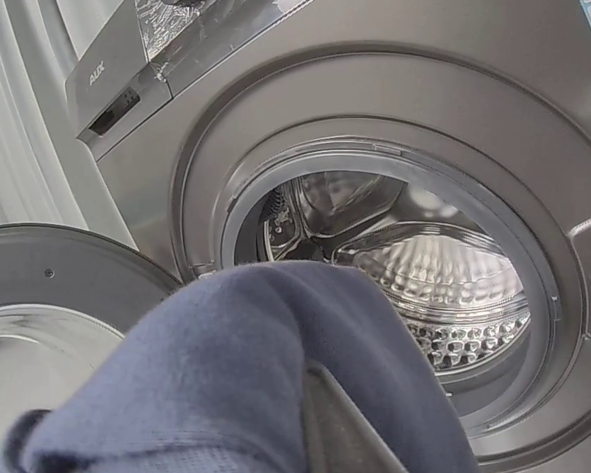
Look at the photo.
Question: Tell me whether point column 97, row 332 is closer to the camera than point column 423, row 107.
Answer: No

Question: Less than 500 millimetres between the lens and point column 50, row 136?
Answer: No

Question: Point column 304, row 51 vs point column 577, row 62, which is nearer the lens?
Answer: Point column 577, row 62

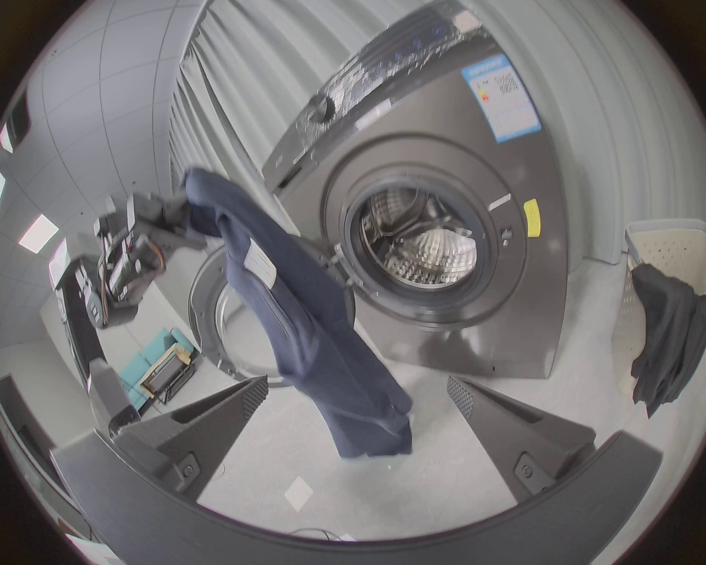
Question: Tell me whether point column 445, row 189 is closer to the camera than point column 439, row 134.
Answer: No

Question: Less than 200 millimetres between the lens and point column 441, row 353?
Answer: No

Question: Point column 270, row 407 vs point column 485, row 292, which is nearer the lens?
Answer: Point column 485, row 292

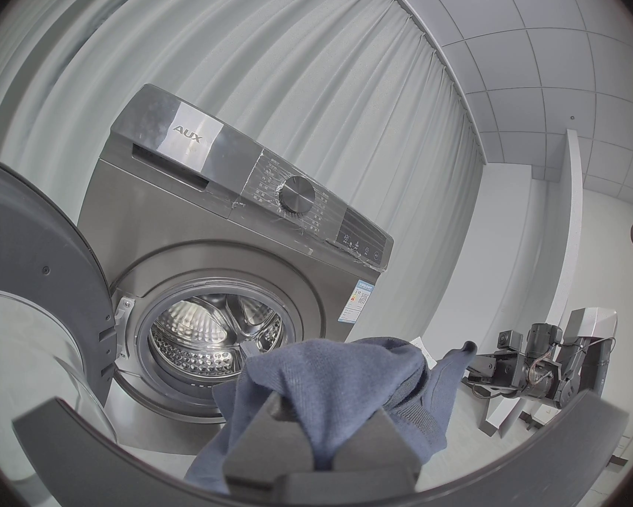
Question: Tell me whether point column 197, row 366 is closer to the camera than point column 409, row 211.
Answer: Yes

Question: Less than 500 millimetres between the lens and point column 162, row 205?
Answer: Yes

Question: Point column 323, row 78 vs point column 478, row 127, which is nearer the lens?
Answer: Point column 323, row 78

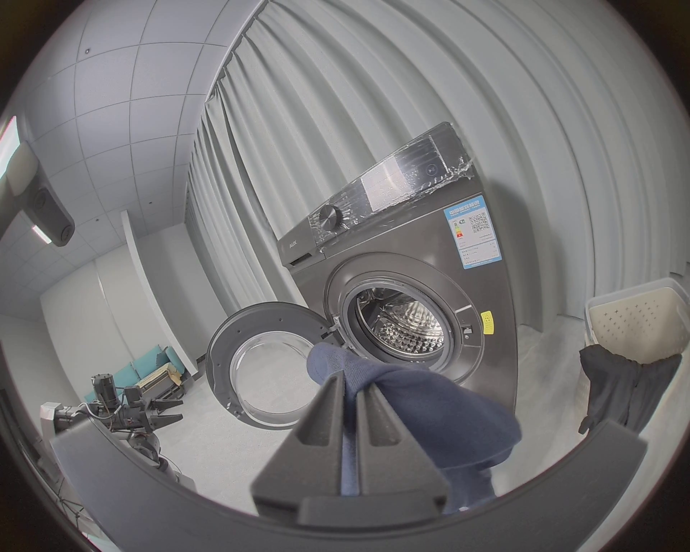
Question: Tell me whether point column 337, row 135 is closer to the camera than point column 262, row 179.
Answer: Yes

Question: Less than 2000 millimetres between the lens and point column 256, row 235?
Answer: Yes

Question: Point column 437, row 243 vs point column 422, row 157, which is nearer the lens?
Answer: Point column 422, row 157

